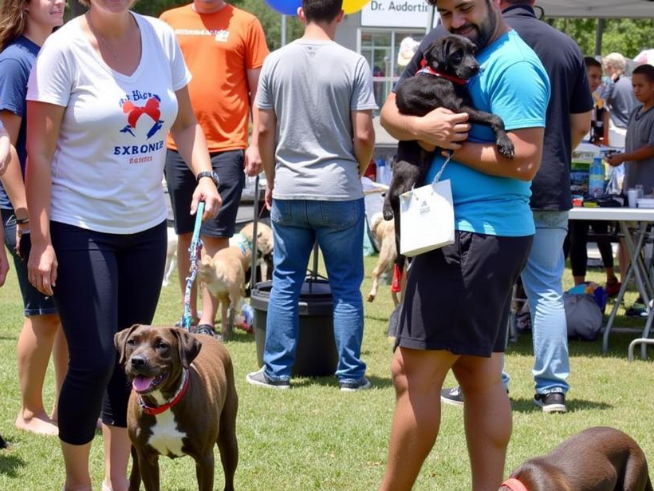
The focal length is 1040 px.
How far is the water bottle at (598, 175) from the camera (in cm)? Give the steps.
Edge pixels: (599, 156), (596, 198)
True size ≈ 34.2 cm
Size in the image = √((599 − 596)² + (198 − 156)²) = 42 px
Distance = focal length × true size / size in the image = 1040 × 34.2 / 42 = 846.9 cm
